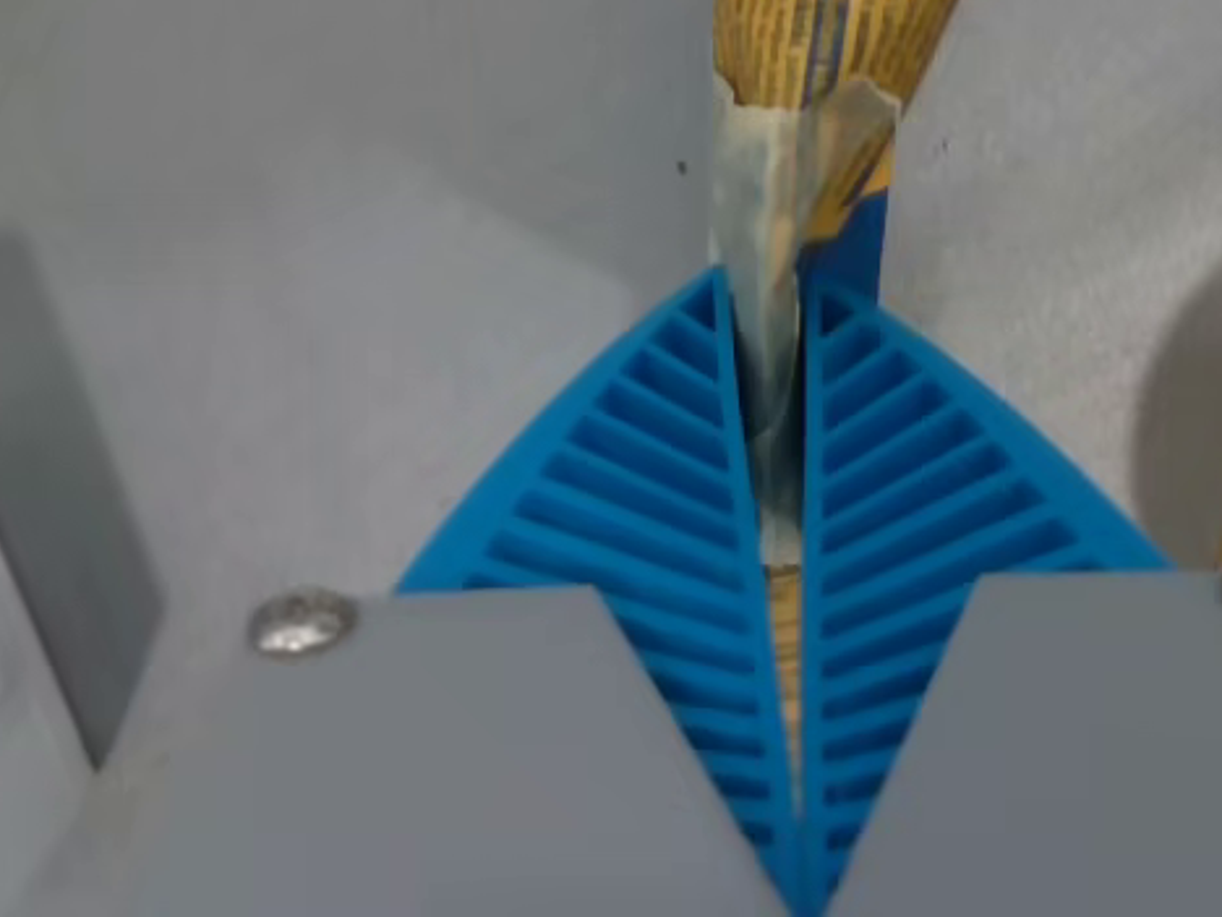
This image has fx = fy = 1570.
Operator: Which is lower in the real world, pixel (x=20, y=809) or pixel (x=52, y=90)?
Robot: Pixel (x=52, y=90).
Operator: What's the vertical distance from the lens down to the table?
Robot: 205 millimeters.
